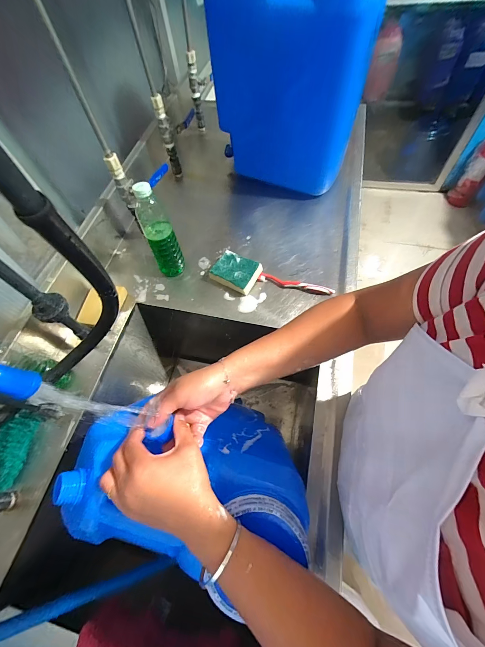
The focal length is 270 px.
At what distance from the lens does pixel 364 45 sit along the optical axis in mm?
529

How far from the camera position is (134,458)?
0.281 meters

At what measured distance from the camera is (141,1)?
755 millimetres

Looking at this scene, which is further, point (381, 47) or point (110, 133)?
point (381, 47)

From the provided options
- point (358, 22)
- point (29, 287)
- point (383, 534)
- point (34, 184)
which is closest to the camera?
point (383, 534)

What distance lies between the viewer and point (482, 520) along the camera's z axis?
160mm

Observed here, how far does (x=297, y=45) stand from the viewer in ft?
1.605

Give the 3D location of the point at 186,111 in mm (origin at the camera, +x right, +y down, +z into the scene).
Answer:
(-178, -676, 857)

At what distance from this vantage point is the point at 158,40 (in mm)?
844

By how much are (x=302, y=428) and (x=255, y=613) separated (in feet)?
1.927

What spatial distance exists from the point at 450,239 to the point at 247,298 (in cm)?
183.3

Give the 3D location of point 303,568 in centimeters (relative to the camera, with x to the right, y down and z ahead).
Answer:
(6.5, 26.0, 28.6)

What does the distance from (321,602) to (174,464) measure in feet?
0.632

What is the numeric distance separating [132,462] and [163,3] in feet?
4.034

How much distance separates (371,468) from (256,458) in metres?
0.174

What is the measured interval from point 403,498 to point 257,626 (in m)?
0.183

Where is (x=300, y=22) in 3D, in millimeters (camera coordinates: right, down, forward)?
(96, -496, 443)

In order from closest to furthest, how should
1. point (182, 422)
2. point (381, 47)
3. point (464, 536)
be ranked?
point (464, 536), point (182, 422), point (381, 47)

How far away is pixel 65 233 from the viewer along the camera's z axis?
9.24 inches

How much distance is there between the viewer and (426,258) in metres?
1.723

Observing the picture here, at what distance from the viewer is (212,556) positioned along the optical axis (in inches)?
10.24

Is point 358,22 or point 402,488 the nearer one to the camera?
point 402,488

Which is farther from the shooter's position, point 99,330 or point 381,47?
point 381,47
